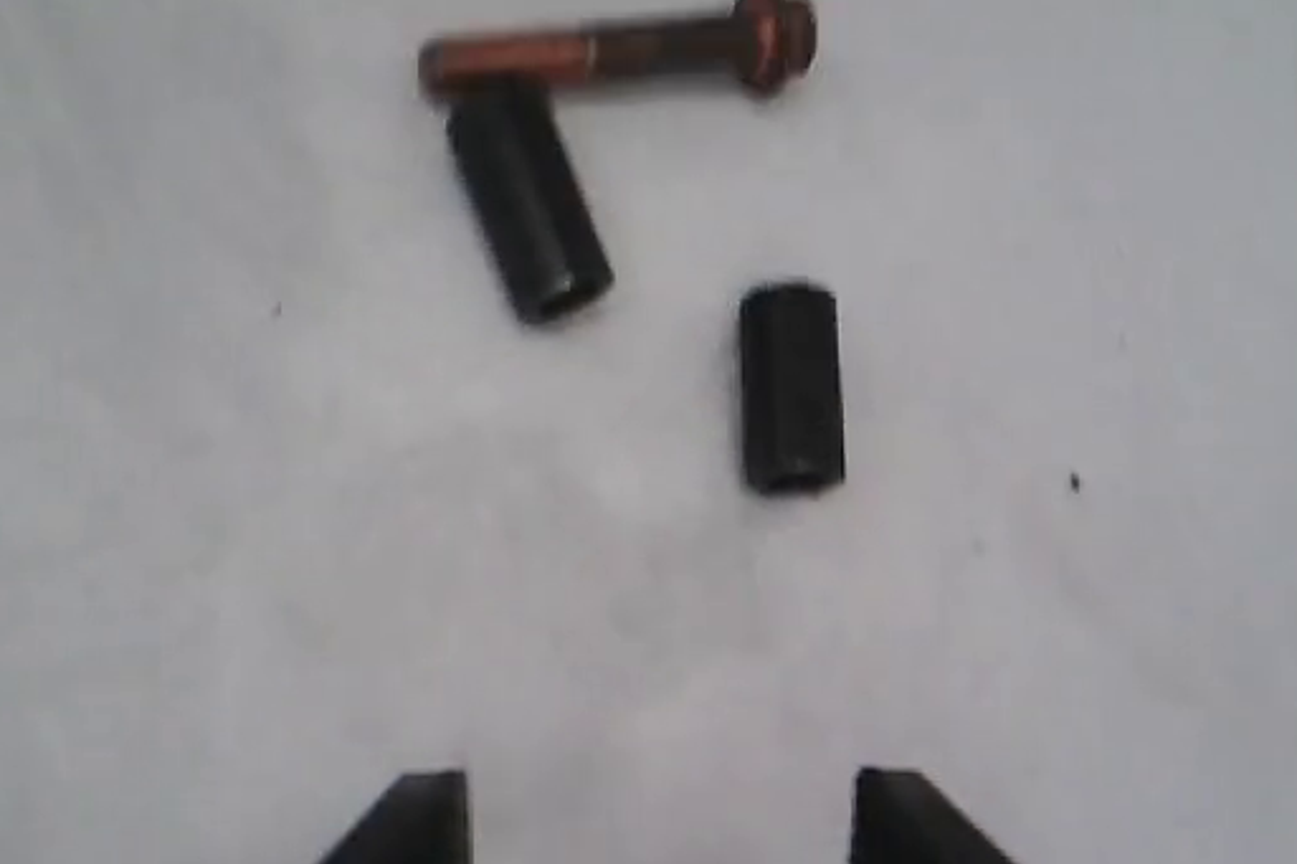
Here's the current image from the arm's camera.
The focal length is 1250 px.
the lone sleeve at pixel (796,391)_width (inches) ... 0.7
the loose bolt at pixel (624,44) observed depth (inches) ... 8.8
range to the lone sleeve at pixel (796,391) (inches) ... 8.7
